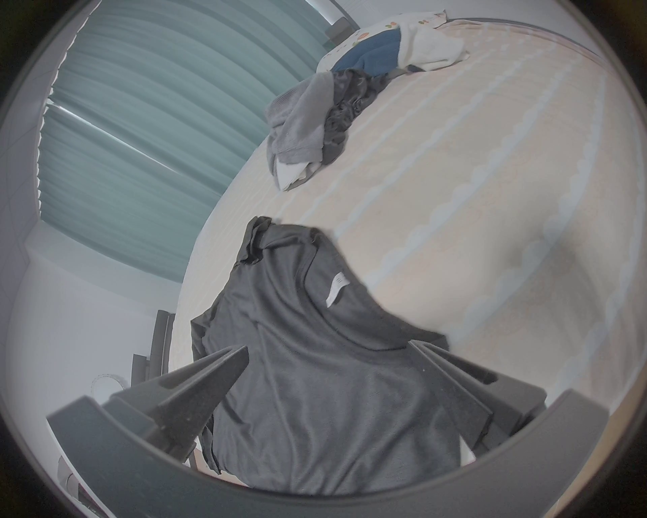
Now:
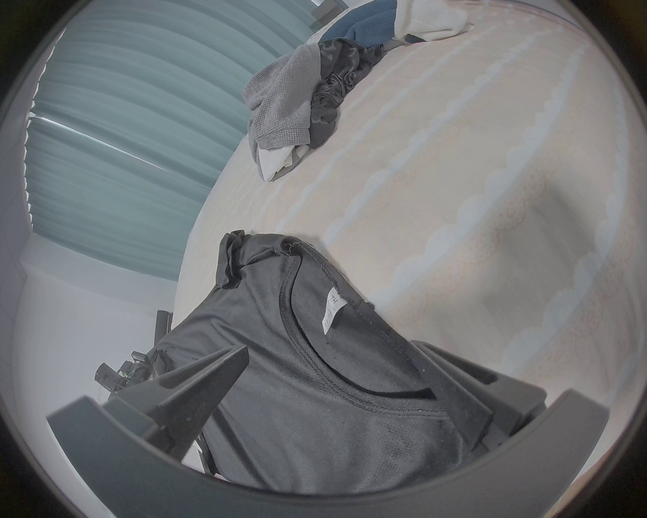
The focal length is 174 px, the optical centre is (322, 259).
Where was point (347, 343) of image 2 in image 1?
[346, 314]
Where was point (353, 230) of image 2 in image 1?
[354, 230]
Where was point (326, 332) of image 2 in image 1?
[328, 307]
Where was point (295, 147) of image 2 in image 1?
[309, 163]
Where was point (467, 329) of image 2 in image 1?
[435, 297]
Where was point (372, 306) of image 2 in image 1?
[365, 287]
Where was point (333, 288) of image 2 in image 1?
[339, 273]
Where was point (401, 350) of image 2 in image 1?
[387, 315]
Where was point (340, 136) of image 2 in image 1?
[347, 156]
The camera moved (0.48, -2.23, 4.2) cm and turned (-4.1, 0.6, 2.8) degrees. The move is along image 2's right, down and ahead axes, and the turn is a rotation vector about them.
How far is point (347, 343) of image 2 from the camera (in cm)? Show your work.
Same point in image 1: (346, 314)
Lens distortion: small
Corrected for the turn = (346, 314) rotated by (4.1, -0.6, -2.8) degrees = (346, 299)
Shift in y = 299 − 343 = -44 px
Pixels from centre = 299 − 259 = 40 px
Depth = (focal length × move down − pixels from centre × move ahead) / shift = (174 × (-2.23) − 40 × 4.2) / (-44) = (-388.02 − 168) / (-44) = -556.02 / (-44) = 12.6 cm
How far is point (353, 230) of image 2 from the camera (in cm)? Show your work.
Same point in image 1: (354, 230)
Lens distortion: small
Corrected for the turn = (354, 230) rotated by (4.1, -0.6, -2.8) degrees = (351, 216)
Shift in y = 216 − 230 = -14 px
Pixels from centre = 216 − 259 = -43 px
Depth = (focal length × move down − pixels from centre × move ahead) / shift = (174 × (-2.23) − (-43) × 4.2) / (-14) = (-388.02 − (-180.6)) / (-14) = -207.42 / (-14) = 14.8 cm
